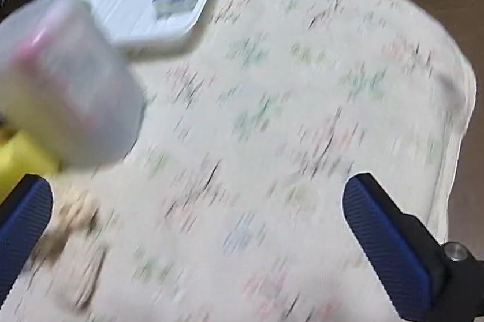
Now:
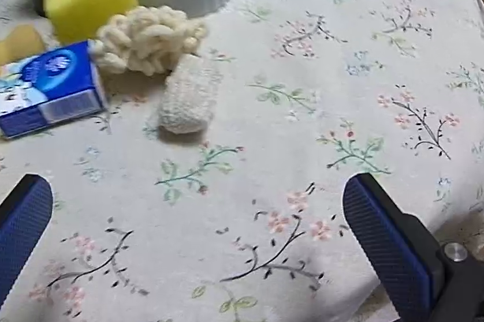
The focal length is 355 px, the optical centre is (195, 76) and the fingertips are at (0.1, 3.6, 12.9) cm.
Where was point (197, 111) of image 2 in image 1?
[72, 295]
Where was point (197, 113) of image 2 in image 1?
[73, 297]
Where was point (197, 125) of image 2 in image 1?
[75, 306]
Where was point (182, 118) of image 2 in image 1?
[60, 303]
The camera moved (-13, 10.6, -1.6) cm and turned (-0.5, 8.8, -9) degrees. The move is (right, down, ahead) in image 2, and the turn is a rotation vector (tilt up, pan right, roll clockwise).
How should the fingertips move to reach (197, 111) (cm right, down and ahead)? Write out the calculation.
Match in image 1: (72, 295)
Lens distortion: too large to triangulate
Depth ≈ 18.7 cm
Right of the camera = (x - centre x) * depth / focal length = (197 - 195) * 18.7 / 355 = 0.1 cm
Down from the camera = (y - centre y) * depth / focal length = (111 - 76) * 18.7 / 355 = 1.8 cm
Offset = (right, down, depth) - fingertips = (0.1, 1.8, 18.7) - (0.1, 3.6, 12.9) = (0.0, -1.8, 5.8) cm
Would closing now pinch that exact spot? no
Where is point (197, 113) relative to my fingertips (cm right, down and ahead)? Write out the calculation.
Match in image 1: (73, 297)
Lens distortion: too large to triangulate
Depth ≈ 18.7 cm
Right of the camera = (x - centre x) * depth / focal length = (197 - 195) * 18.7 / 355 = 0.1 cm
Down from the camera = (y - centre y) * depth / focal length = (113 - 76) * 18.7 / 355 = 1.9 cm
Offset = (right, down, depth) - fingertips = (0.1, 1.9, 18.7) - (0.1, 3.6, 12.9) = (0.0, -1.7, 5.8) cm
Would closing now pinch that exact spot? no
